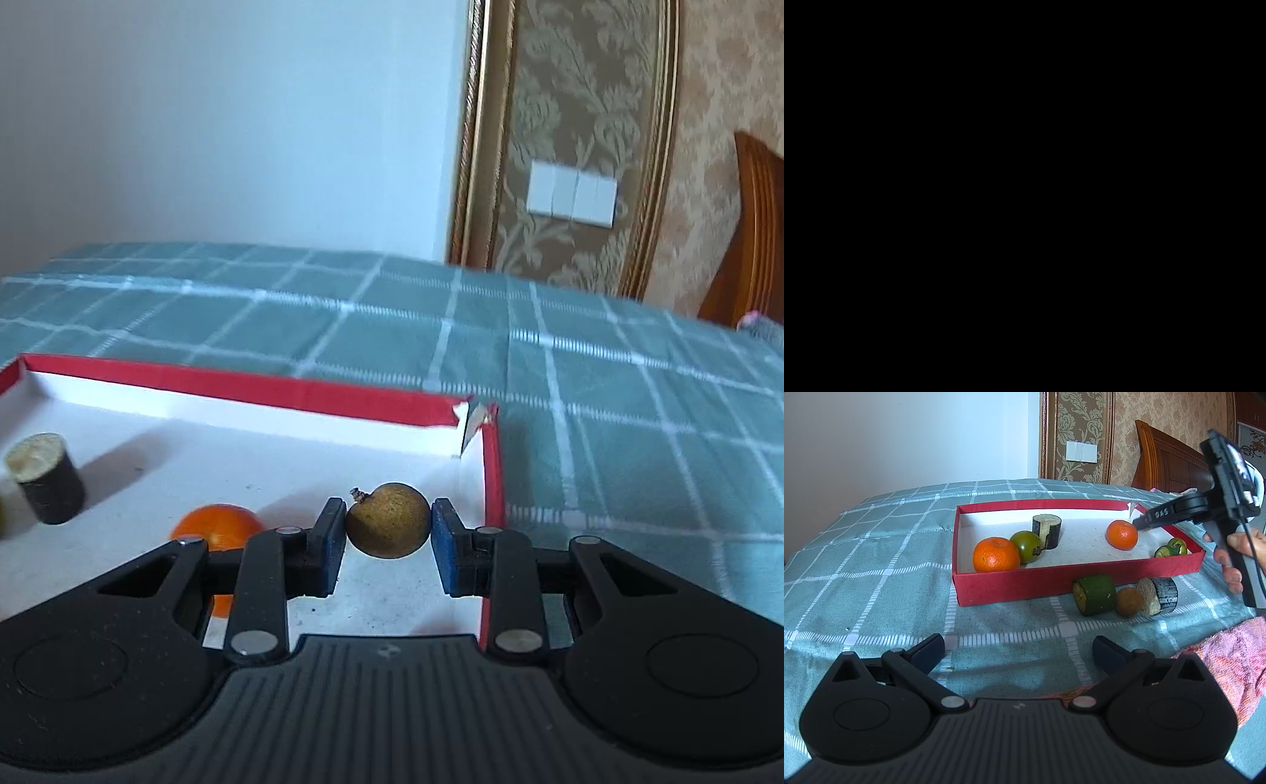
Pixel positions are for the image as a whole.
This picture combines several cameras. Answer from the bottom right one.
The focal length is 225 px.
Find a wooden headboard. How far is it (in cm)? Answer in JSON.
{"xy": [1173, 461], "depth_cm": 101.2}
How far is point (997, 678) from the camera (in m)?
0.134
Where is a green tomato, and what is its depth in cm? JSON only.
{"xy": [1027, 546], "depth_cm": 22.0}
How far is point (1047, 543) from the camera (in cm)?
26.1
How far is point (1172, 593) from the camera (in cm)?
16.0
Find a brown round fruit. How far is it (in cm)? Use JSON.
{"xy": [1130, 602], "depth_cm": 16.8}
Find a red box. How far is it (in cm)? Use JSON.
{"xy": [1025, 585], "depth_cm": 18.2}
